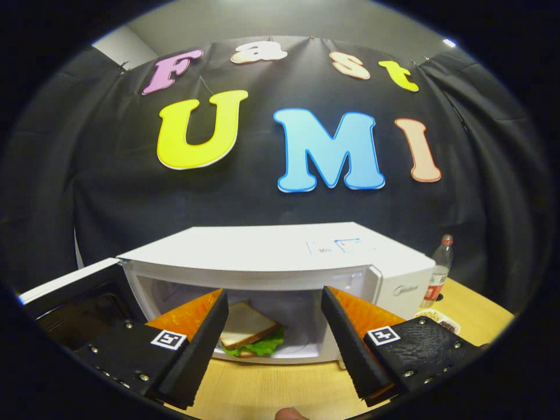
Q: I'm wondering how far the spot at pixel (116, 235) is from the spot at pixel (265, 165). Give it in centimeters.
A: Straight line: 62.0 cm.
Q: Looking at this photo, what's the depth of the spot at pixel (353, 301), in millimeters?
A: Roughly 114 mm from the viewpoint.
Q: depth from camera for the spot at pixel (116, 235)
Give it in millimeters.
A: Its depth is about 494 mm.
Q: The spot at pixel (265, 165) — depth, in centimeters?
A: I'd say 53.3 cm.
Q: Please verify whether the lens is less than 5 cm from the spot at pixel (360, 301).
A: Nope.
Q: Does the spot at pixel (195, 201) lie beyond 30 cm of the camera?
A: Yep.
